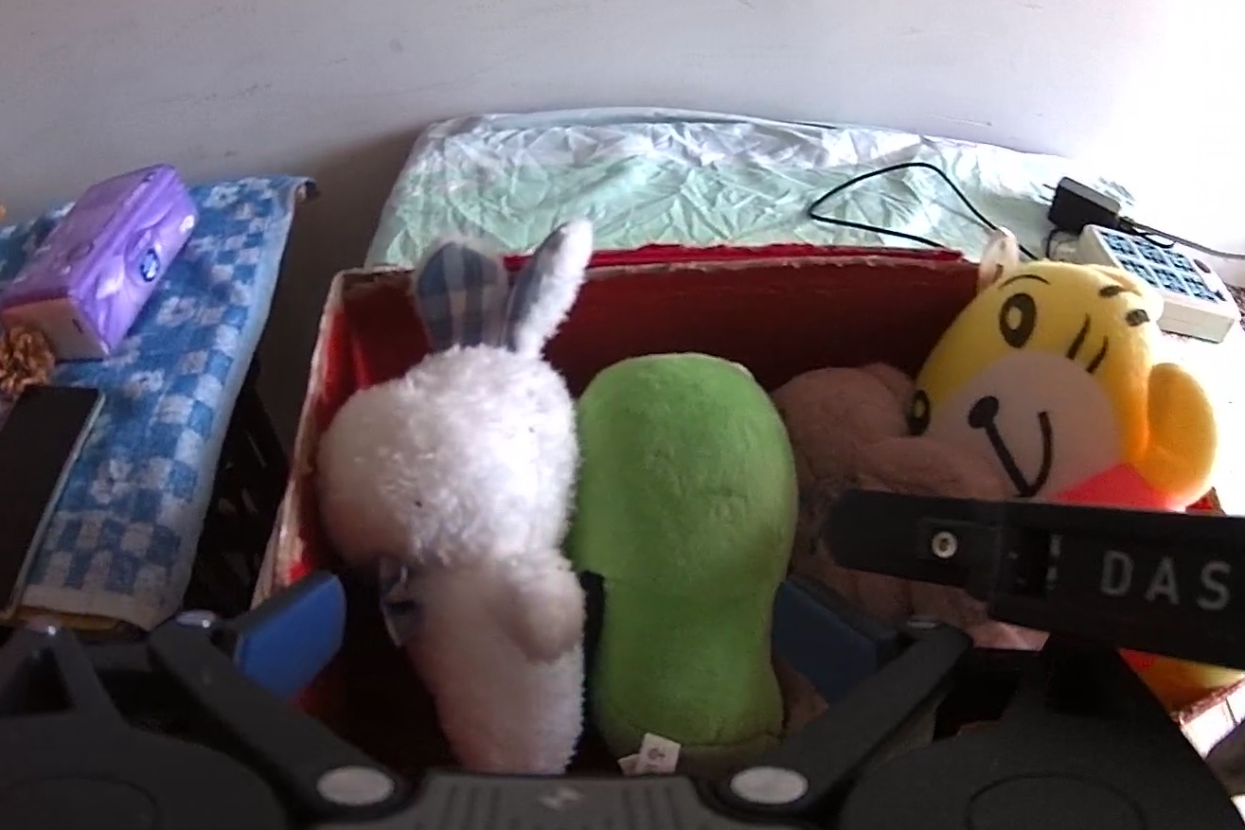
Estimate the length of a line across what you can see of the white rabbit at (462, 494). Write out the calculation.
Physical size ≈ 6.5 cm
Edges: (318, 492), (574, 497)
Size in the image = √((574 - 318)² + (497 - 492)²) = 256 px
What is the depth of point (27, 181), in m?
0.596
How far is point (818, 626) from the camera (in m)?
0.114
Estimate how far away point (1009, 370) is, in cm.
19.9
